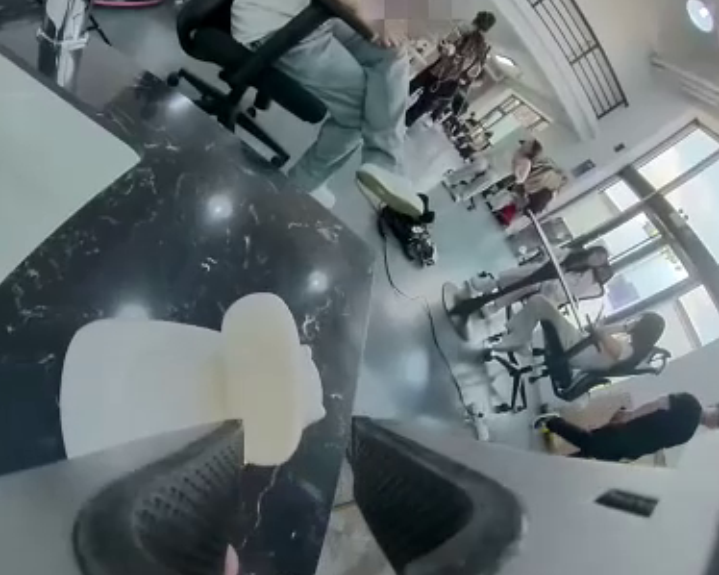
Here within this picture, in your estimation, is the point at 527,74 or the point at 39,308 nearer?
the point at 39,308

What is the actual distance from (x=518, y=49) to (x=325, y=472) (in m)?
6.940

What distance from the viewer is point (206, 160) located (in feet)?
0.856

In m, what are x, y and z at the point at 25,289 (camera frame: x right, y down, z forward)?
(-0.203, 0.003, 0.108)

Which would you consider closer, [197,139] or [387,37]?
[197,139]

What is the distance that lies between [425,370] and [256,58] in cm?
150.0

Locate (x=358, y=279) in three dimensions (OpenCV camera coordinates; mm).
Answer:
(-1, -10, 373)

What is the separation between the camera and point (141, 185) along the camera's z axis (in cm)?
19.4

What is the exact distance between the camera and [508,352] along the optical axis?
2.296m

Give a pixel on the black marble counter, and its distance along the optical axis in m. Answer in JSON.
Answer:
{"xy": [233, 225], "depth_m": 0.254}

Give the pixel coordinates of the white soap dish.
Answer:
(129, 389)

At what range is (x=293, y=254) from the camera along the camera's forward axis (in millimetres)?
301

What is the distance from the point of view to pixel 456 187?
12.372 ft

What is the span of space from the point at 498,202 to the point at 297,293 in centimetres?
551.3

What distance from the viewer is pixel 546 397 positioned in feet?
8.806

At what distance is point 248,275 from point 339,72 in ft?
2.917

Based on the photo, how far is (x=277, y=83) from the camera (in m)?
0.763

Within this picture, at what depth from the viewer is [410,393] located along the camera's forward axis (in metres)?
1.344

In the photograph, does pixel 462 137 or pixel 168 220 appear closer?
pixel 168 220
